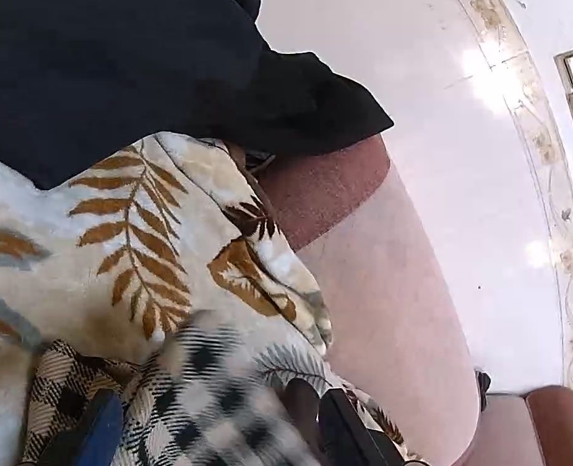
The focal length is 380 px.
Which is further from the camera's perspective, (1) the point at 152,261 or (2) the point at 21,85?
(1) the point at 152,261

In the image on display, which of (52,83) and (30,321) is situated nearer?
(30,321)

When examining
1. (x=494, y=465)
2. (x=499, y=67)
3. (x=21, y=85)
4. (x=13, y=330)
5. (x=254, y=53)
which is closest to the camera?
(x=13, y=330)

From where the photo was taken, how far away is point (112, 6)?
17.9 centimetres

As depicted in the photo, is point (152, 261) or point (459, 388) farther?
point (459, 388)

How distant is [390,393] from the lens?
0.582 m

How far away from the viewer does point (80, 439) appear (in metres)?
0.072

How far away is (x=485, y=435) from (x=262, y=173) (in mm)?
902

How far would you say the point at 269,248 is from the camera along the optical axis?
39.9cm

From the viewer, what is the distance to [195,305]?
0.921 feet

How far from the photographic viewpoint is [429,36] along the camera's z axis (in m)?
0.630

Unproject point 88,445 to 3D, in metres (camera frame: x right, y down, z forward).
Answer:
(-0.047, 0.050, 0.072)

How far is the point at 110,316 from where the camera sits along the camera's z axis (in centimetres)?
19.4

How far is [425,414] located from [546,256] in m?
0.516

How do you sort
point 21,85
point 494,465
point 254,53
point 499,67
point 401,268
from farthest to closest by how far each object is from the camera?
1. point 494,465
2. point 499,67
3. point 401,268
4. point 254,53
5. point 21,85

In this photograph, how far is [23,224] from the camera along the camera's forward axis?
161 mm

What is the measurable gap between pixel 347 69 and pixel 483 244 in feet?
1.561

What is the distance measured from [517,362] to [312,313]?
82.3cm

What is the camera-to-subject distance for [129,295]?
215mm

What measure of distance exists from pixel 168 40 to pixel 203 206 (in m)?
0.155

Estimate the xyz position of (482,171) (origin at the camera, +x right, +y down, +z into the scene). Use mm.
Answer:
(418, -142, 729)

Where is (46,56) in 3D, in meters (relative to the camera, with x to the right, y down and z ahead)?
(-0.121, -0.102, 0.160)

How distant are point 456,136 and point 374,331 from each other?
0.438 m
